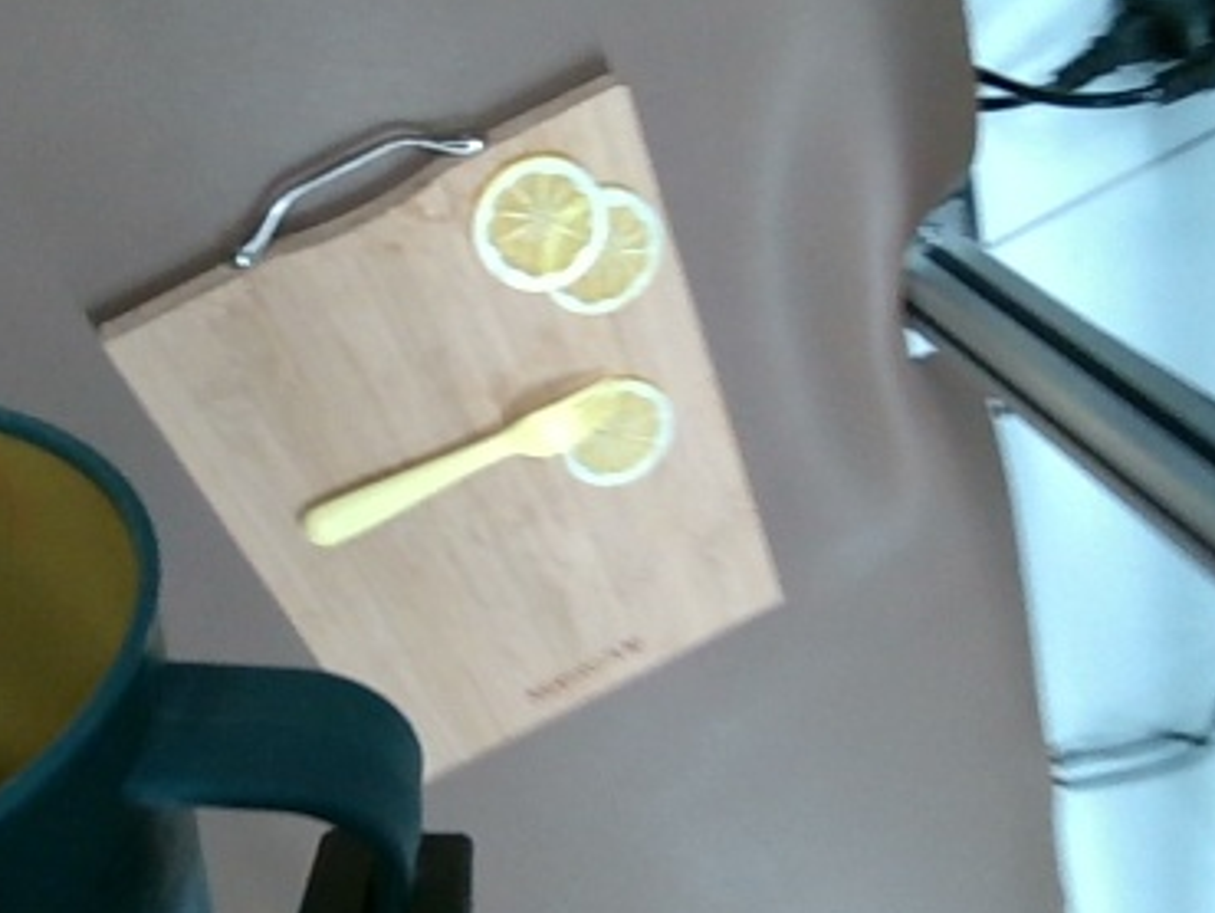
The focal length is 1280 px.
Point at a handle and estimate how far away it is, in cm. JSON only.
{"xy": [385, 497], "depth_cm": 59.2}
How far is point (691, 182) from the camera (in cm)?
56.7
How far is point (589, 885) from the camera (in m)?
0.841
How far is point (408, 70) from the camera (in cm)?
50.7
